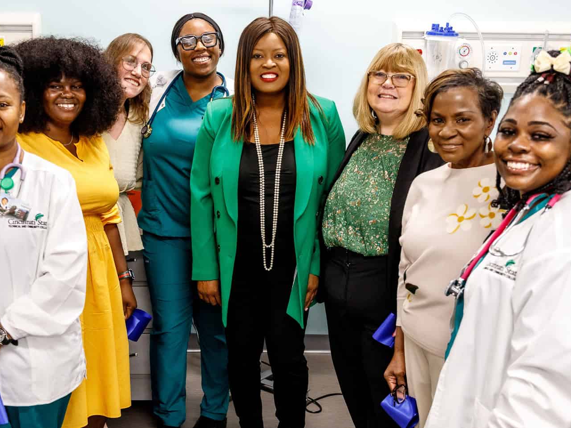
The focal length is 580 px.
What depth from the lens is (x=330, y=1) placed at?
289 centimetres

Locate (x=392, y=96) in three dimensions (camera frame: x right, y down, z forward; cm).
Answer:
(33, -36, 180)

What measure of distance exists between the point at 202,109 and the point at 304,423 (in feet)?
4.24

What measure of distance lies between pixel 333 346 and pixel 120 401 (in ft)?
2.48

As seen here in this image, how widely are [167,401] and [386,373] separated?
1.04 metres

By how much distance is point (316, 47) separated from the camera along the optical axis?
2929 mm

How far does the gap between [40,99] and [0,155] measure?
335mm

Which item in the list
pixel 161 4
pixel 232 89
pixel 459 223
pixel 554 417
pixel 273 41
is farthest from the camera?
pixel 161 4

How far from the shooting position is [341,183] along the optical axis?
1872 mm

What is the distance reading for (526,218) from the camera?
115 cm

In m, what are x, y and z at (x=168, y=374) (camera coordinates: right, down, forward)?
(-0.47, 0.64, 2.32)

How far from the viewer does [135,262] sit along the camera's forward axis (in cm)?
236

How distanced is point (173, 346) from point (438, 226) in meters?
1.28

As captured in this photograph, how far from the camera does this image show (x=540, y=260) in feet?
3.40

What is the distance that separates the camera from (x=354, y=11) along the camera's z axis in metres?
2.90

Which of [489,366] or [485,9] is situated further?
[485,9]

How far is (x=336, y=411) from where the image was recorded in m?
2.58

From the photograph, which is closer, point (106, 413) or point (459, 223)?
point (459, 223)

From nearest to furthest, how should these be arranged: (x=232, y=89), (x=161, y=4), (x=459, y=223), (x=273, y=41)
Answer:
(x=459, y=223) → (x=273, y=41) → (x=232, y=89) → (x=161, y=4)

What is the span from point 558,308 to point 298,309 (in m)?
1.13

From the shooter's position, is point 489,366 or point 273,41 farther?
point 273,41

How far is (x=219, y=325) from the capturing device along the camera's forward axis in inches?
91.9

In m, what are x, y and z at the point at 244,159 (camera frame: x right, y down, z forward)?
(-0.14, -0.19, 2.00)
